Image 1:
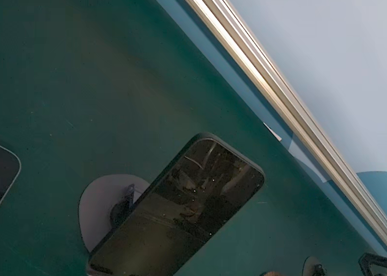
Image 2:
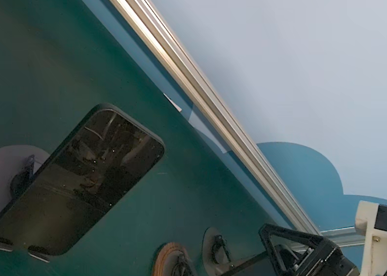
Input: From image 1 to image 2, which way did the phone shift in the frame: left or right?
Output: Left
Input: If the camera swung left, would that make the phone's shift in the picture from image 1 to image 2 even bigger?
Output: No
